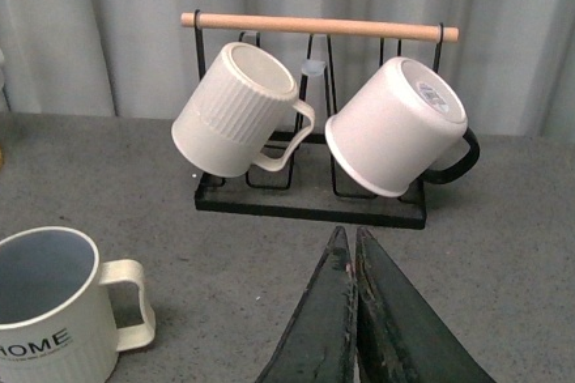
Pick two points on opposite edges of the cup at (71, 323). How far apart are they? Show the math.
Physical size ≈ 11.9 cm
Opposite edges: (14, 234), (107, 379)
Size in the image = √((107 - 14)² + (379 - 234)²) = 172 px
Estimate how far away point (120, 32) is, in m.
0.624
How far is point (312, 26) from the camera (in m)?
0.466
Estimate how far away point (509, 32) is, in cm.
59.6
